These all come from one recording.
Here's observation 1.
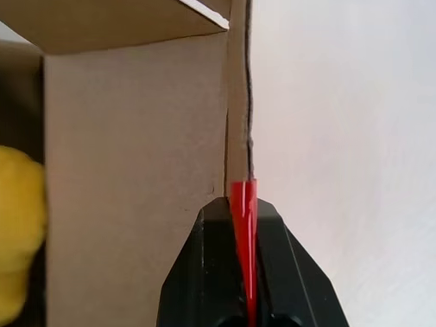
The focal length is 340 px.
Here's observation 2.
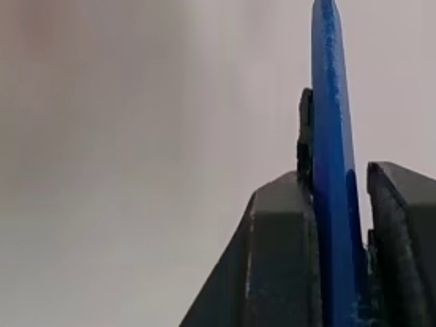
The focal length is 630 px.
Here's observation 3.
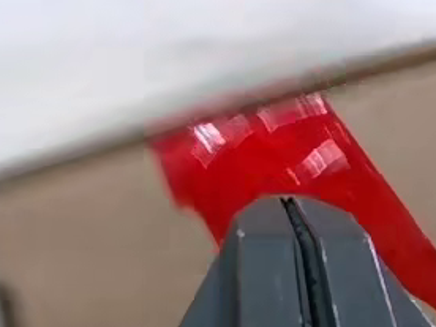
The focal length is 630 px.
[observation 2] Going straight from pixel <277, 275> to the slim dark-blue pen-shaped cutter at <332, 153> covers 2.6 centimetres.
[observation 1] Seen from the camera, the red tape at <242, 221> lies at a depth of 6.6 centimetres.
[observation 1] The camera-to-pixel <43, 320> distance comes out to 16.5 centimetres.
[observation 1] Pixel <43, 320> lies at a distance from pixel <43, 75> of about 12.6 centimetres.
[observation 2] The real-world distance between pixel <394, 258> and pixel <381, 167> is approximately 1.7 centimetres.
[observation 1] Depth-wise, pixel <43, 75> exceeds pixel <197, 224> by 10.4 centimetres.
